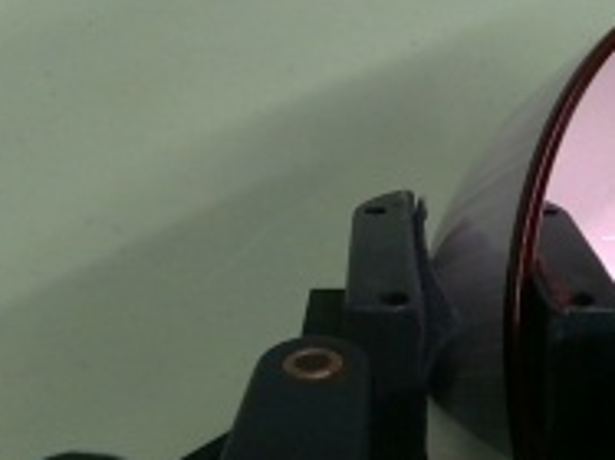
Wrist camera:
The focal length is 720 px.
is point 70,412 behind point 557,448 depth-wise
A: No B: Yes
B: Yes
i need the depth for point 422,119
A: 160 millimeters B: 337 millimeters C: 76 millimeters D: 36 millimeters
A: 160 millimeters
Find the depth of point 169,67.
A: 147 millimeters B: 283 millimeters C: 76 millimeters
A: 147 millimeters
